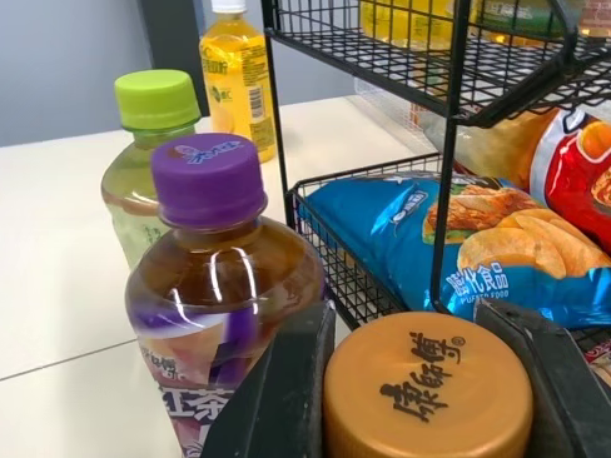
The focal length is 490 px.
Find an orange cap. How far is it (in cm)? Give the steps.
Location: (428, 396)
Edges: (324, 433), (528, 433)
Apparent size = 528 - 324 = 204 px
True size ≈ 2.7 cm
Depth = focal length × true size / apparent size = 490 × 2.7 / 204 = 6.5 cm
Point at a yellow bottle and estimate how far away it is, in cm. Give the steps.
Location: (231, 48)
Edges: (205, 80), (268, 71)
Apparent size = √((268 - 205)² + (80 - 71)²) = 64 px
True size ≈ 6.0 cm
Depth = focal length × true size / apparent size = 490 × 6.0 / 64 = 45.9 cm
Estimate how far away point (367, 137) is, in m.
0.57
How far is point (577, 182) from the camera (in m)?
0.28
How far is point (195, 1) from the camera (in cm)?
68.7
